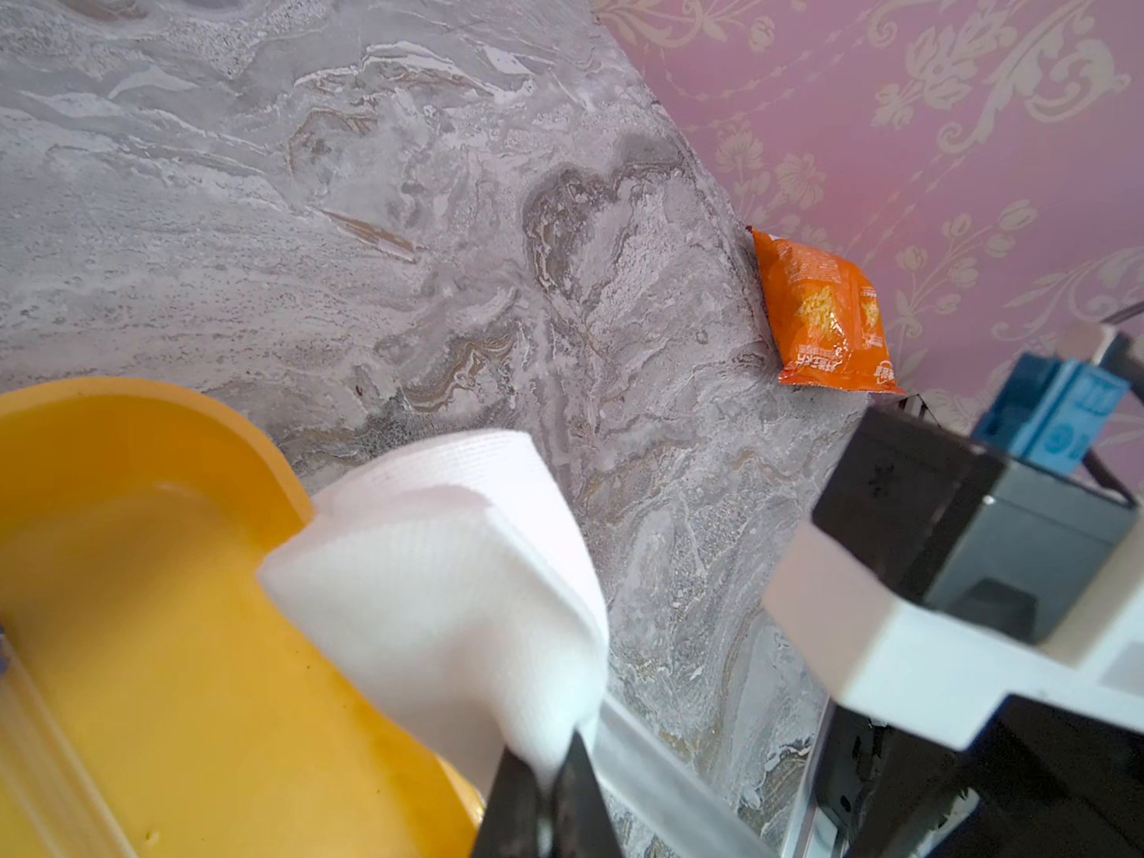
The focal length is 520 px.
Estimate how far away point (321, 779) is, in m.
0.203
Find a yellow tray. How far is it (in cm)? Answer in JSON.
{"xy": [92, 507], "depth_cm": 18.9}
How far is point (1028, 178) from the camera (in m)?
0.415
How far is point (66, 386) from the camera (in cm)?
14.7
